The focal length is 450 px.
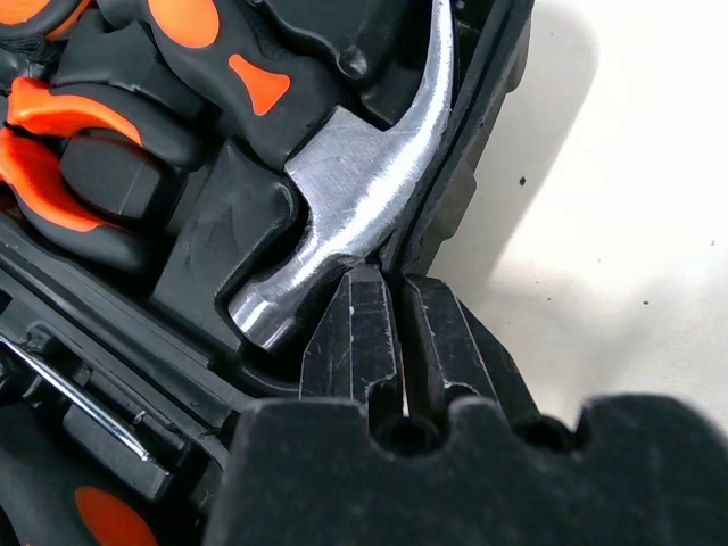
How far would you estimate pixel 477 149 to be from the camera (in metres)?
0.120

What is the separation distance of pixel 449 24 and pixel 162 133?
8.6 cm

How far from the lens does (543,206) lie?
125 millimetres

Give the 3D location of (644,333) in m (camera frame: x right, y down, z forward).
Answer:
(0.072, 0.016, 0.112)

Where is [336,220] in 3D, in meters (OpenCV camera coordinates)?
(-0.006, -0.012, 0.110)

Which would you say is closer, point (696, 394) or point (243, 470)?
point (243, 470)

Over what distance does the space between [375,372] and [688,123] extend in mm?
115

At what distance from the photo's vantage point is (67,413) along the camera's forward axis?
138mm

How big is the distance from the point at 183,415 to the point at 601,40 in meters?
0.161

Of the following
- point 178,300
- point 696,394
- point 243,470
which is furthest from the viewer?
point 178,300

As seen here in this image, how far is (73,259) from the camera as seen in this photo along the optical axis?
13.8 cm

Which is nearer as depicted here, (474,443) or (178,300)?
(474,443)

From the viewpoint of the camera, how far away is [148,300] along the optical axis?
13.2 centimetres

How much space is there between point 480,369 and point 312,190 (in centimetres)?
6.5

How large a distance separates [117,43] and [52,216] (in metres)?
0.061

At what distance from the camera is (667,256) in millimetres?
115

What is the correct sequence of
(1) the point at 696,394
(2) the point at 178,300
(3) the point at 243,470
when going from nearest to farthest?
(3) the point at 243,470 → (1) the point at 696,394 → (2) the point at 178,300

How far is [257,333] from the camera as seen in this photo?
0.404 ft

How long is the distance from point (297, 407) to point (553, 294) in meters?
0.085

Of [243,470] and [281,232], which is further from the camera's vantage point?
[281,232]

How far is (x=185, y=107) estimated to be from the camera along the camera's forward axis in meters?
0.144

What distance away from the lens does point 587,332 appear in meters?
0.116

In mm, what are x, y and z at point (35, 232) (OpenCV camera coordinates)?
(-106, -13, 147)
